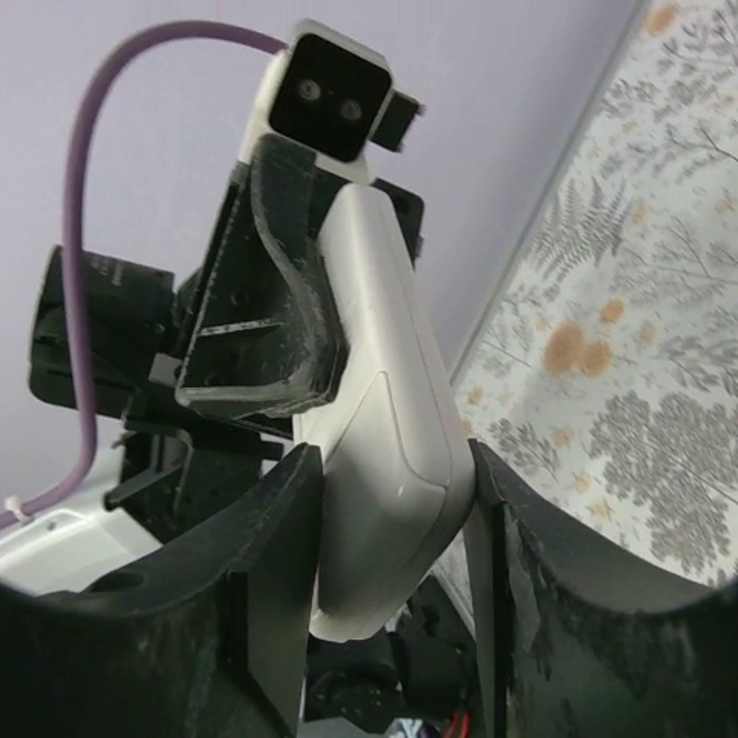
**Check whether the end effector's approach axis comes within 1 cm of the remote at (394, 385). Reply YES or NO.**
NO

